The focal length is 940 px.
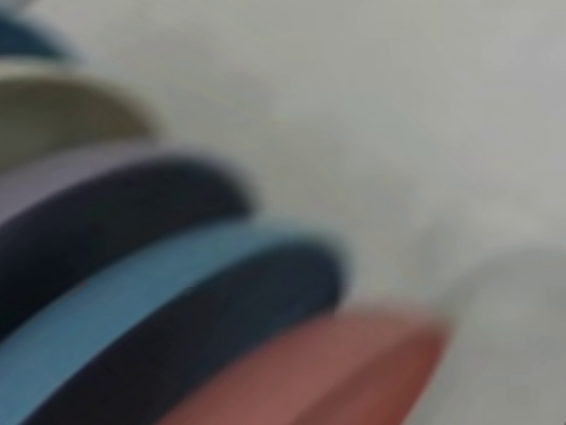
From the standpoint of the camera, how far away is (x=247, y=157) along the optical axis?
42.8 centimetres

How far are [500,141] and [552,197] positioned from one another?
0.04 meters

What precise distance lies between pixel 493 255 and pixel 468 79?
3.44 inches

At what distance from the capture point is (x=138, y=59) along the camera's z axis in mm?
448

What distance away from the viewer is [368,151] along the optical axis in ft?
1.41

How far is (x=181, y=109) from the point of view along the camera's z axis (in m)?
0.44

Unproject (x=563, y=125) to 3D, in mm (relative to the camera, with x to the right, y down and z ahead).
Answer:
(128, -40, 432)

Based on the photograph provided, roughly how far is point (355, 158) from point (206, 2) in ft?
0.35

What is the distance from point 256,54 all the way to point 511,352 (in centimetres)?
18.1

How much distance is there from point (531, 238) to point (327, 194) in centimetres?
9.2

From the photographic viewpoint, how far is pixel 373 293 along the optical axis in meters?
0.40

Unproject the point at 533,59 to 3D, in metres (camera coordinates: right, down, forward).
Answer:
(0.117, -0.071, 0.445)

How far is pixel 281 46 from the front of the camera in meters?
0.45

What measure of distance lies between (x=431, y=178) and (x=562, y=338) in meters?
0.09

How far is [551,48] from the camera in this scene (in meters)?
0.45

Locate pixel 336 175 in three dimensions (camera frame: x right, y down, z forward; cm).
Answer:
(2.4, -1.7, 42.4)

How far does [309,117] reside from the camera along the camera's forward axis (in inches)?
17.14

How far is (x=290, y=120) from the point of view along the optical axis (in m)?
0.43
